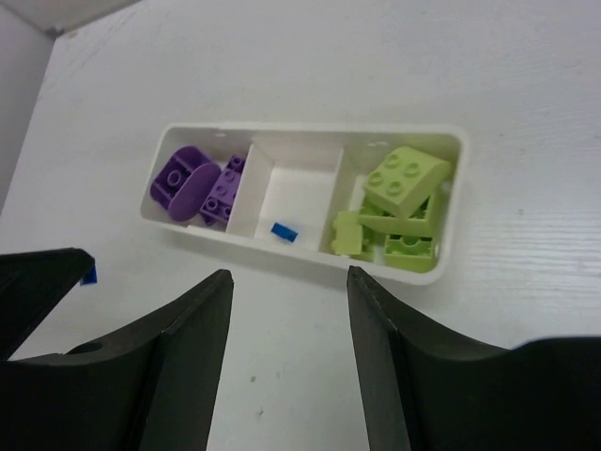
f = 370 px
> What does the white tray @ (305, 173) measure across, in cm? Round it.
10cm
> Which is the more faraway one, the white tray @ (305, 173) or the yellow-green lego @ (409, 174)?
the white tray
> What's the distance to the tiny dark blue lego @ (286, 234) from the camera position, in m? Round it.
0.31m
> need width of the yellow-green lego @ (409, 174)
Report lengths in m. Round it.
0.04m
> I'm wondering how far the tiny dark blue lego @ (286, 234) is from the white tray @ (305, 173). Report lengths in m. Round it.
0.06m
